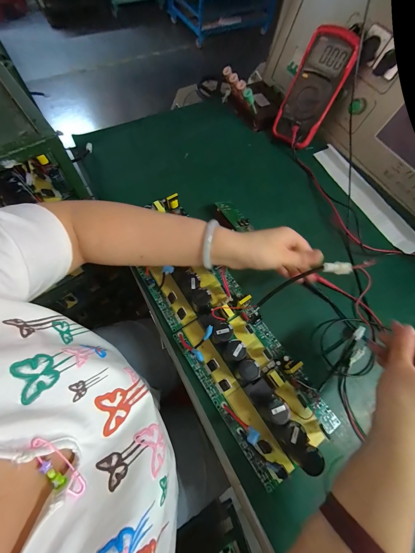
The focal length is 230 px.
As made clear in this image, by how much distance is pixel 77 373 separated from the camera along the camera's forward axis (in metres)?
0.221

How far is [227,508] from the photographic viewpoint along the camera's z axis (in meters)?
0.787

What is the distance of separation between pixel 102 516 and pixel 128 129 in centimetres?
67.5

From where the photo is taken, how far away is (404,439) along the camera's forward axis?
21.4cm

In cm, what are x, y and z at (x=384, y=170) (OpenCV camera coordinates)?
(37.4, -22.4, 48.9)

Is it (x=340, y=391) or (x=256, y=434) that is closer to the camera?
(x=256, y=434)

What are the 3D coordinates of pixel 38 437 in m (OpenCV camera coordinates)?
(-0.135, 0.128, 0.184)

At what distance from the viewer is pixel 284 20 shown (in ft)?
1.850

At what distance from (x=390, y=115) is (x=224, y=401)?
61.6 cm

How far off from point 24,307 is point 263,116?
65.7cm

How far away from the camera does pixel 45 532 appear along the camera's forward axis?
163mm

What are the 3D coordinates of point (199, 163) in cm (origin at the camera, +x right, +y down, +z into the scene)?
(-1.9, -26.9, 54.8)

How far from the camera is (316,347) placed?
38.4 cm

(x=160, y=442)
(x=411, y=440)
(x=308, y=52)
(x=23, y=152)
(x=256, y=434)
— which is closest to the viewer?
(x=411, y=440)

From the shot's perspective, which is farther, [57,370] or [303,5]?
[303,5]

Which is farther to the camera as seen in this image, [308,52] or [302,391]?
[308,52]

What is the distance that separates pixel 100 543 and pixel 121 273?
0.639m

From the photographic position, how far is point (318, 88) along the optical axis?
0.489 metres

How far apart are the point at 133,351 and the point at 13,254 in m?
0.379

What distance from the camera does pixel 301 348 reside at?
14.94 inches

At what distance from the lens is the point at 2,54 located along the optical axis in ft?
1.463

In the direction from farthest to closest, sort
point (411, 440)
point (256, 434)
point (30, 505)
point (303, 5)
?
point (303, 5) > point (256, 434) > point (411, 440) > point (30, 505)

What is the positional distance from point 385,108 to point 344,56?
12.8cm
